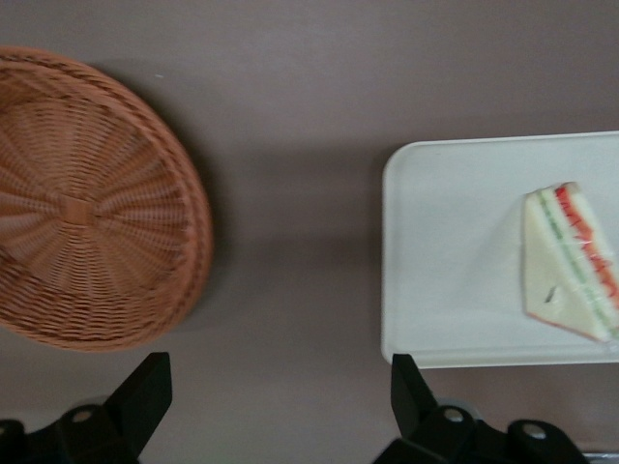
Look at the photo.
To center the gripper on the round reddish-brown wicker basket at (x=106, y=232), go left or right? Reply in plain English.
Answer: Should be left.
If I want the jaws centered on the round reddish-brown wicker basket at (x=106, y=232) vertically in the wrist view, how far up or down do I go? Reply in plain English.
Answer: Jog 1.9 cm up.
Advance the TCP 20 cm along its approach direction: would it remain short of the round reddish-brown wicker basket at (x=106, y=232)? (Y/N)
Answer: Y
